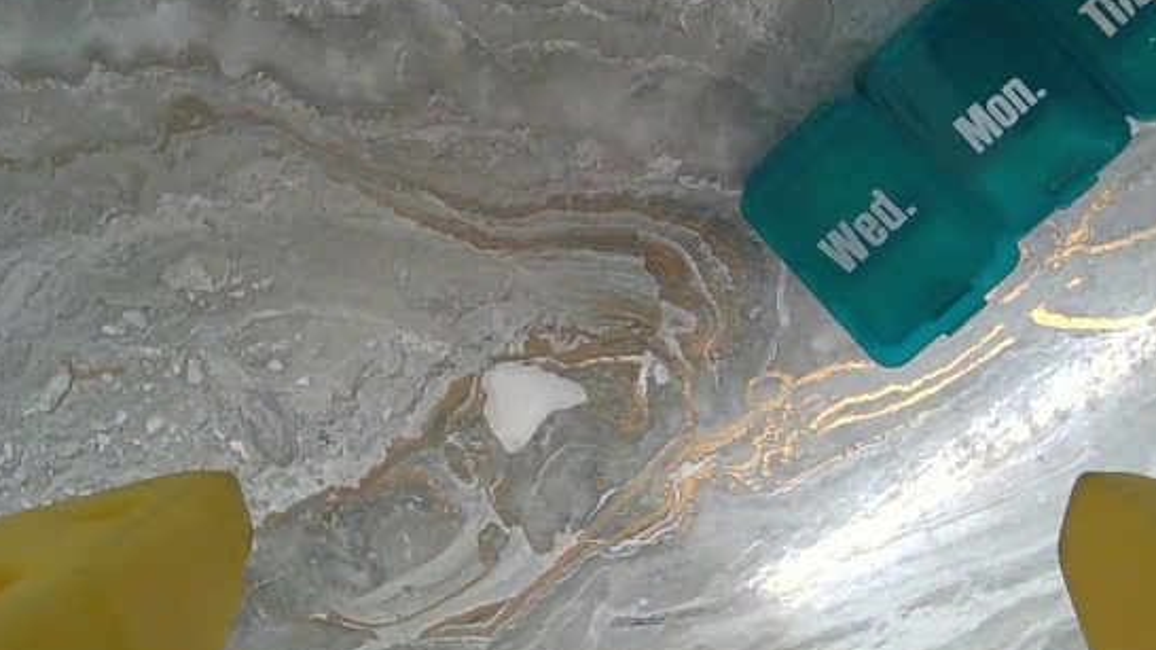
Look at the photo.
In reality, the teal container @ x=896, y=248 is 0.028 m wide.
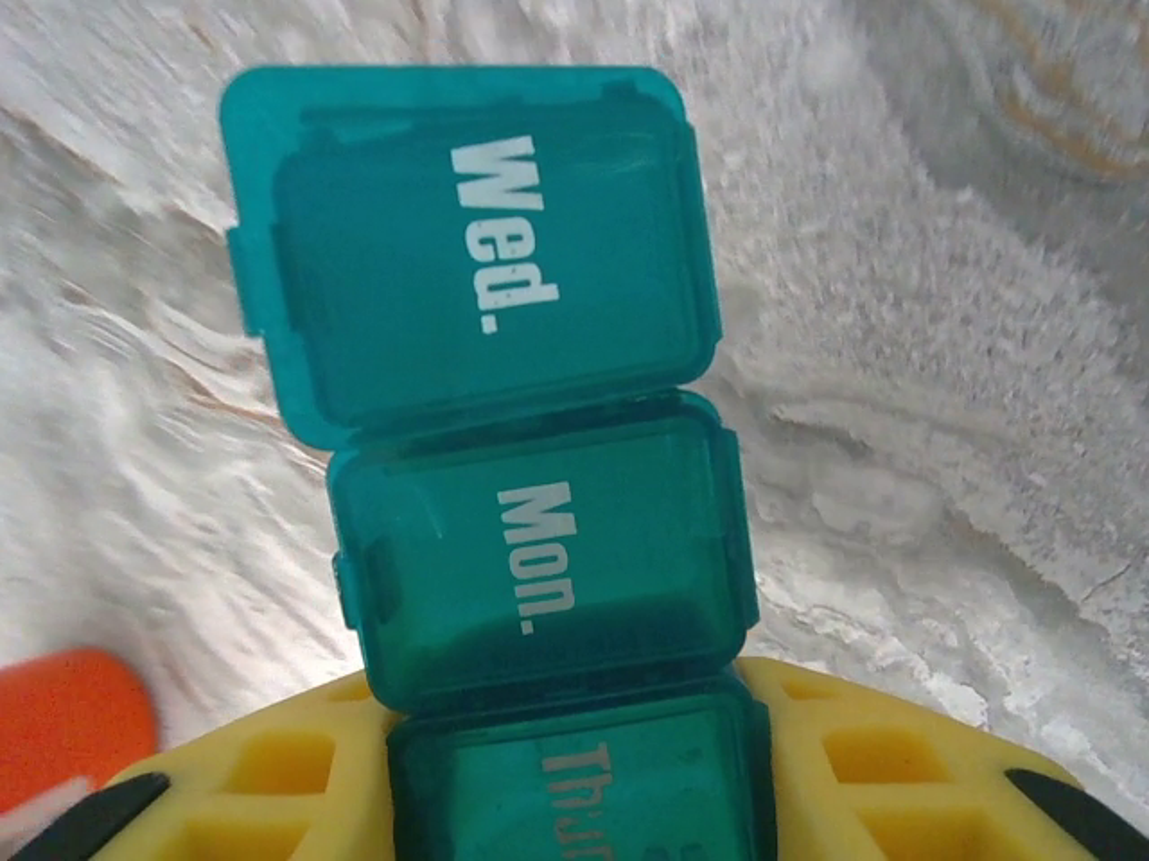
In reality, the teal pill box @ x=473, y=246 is 0.043 m wide.
